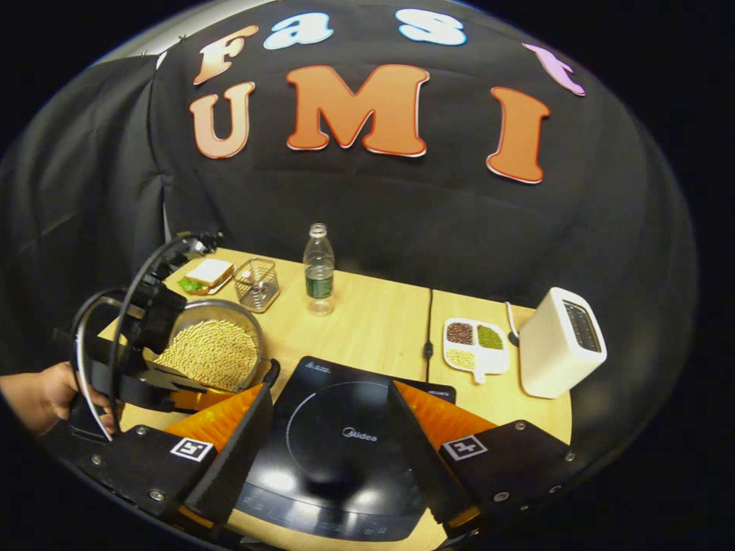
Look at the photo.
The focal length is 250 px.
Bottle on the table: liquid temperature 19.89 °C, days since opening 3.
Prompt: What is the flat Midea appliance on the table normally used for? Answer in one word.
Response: Cooking

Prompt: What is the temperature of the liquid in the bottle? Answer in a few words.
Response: 19.89 °C

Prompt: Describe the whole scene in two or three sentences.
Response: A gripper with two jaws reaches over a wooden table that holds a Midea cooktop, a metal pot of round beans, a sandwich, a wire basket, a bottle, a divided dish and a toaster. A person's hand holds another device on the left. Behind the table hangs a dark curtain with large letters reading "Fast UMI".

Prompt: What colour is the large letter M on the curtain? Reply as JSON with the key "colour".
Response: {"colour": "orange"}

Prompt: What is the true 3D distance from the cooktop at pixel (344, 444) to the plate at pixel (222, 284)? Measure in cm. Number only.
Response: 53.5

